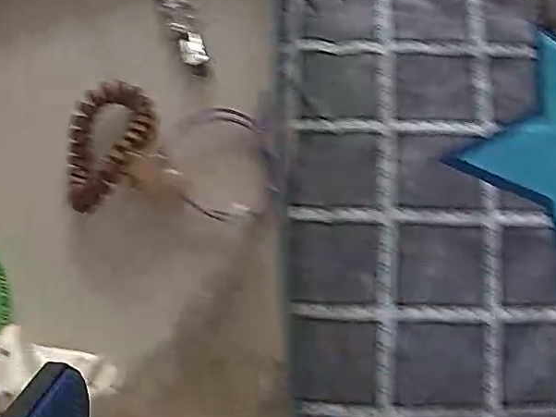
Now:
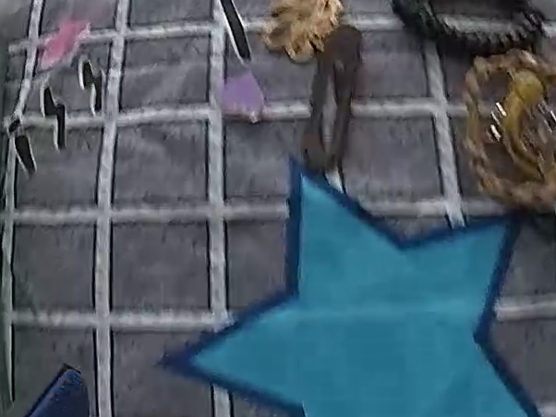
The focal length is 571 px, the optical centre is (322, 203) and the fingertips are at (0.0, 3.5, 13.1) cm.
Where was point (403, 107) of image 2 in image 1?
out of view
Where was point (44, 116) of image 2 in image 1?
out of view
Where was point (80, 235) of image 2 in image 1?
[364, 61]
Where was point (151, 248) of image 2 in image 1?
[428, 73]
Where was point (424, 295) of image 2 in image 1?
out of view
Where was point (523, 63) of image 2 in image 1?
out of view
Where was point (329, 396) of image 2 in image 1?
out of view
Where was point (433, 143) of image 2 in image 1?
out of view
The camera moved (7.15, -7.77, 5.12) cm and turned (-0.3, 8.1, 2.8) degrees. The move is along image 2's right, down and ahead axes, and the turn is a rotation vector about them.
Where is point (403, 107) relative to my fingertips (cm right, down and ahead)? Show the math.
Match in image 1: out of view, so can't triangulate
Depth ≈ 21.9 cm
Right of the camera = (x - centre x) × depth / focal length = (403 - 322) × 21.9 / 571 = 3.1 cm
Down from the camera = (y - centre y) × depth / focal length = (107 - 203) × 21.9 / 571 = -3.7 cm
Offset = (right, down, depth) - fingertips = (3.1, -3.7, 21.9) - (0.0, 3.5, 13.1) = (3.1, -7.2, 8.8) cm
Between the fingers? no
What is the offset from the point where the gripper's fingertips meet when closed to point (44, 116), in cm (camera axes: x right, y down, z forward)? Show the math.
Match in image 1: out of view, so can't triangulate
Depth ≈ 21.4 cm
Right of the camera ≈ -11.5 cm
Down from the camera ≈ -3.6 cm
Offset = (right, down, depth) - fingertips = (-11.5, -3.6, 21.4) - (0.0, 3.5, 13.1) = (-11.5, -7.1, 8.3) cm
Between the fingers? no
